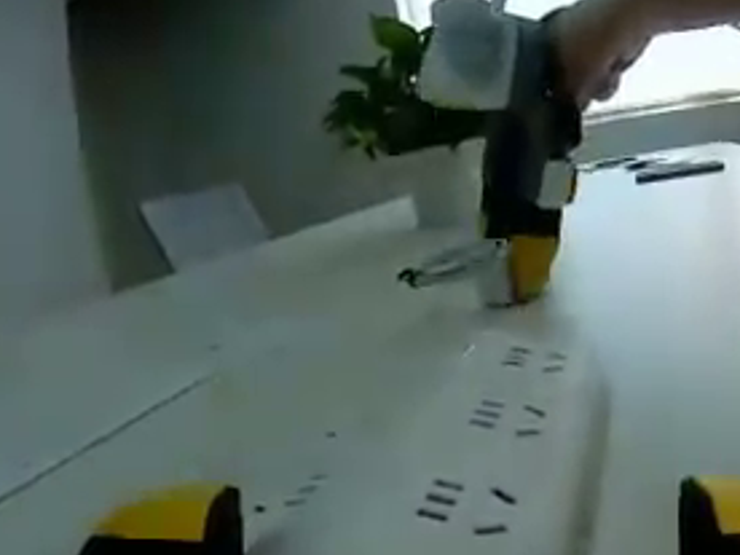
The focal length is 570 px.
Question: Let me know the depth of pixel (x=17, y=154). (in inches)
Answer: 89.6 inches.

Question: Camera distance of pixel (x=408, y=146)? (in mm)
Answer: About 921 millimetres.

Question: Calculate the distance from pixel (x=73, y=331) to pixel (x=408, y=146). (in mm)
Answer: About 594 millimetres.

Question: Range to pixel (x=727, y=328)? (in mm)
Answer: Looks like 244 millimetres.

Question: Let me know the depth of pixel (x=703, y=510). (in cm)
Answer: About 8.7 centimetres.

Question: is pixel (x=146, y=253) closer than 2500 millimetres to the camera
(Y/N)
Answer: N

